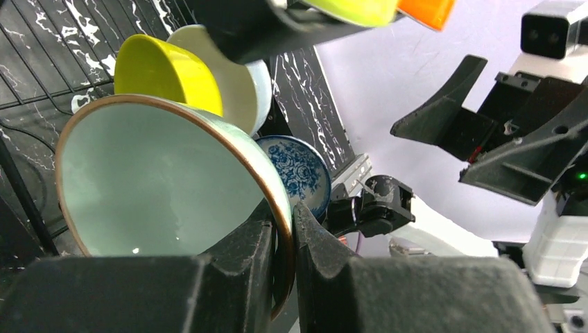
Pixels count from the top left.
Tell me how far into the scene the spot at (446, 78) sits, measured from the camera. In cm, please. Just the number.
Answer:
63.5
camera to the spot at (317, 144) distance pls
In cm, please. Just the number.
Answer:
59.2
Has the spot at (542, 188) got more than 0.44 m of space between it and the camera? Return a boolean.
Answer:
false
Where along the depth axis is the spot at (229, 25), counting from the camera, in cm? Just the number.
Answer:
6.4
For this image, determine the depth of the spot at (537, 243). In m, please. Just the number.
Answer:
0.441
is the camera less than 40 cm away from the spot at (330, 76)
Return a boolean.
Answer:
false
